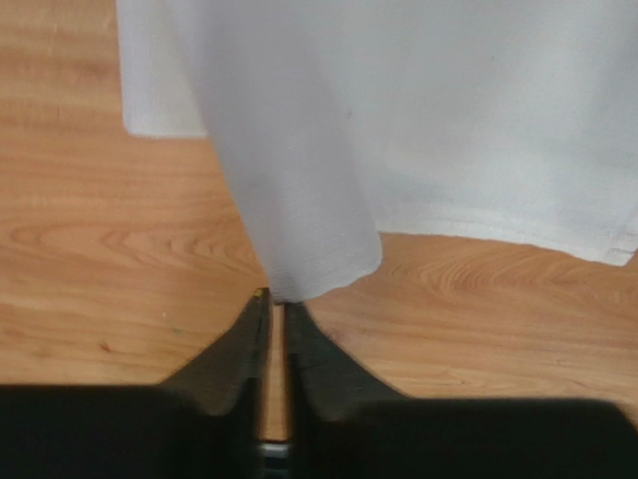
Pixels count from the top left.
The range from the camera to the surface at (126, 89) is 17.5 cm.
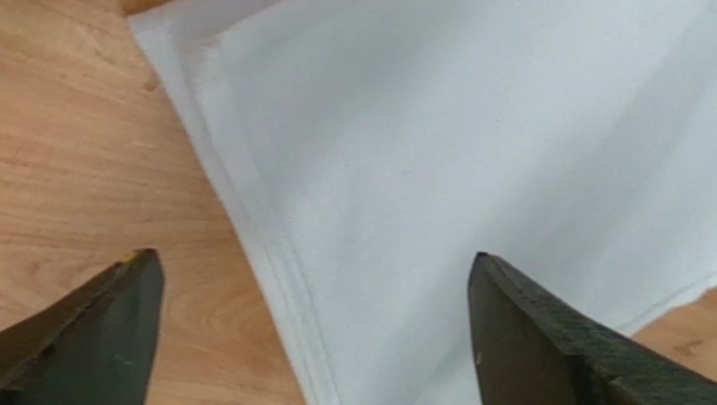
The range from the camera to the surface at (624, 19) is 24.7 cm.
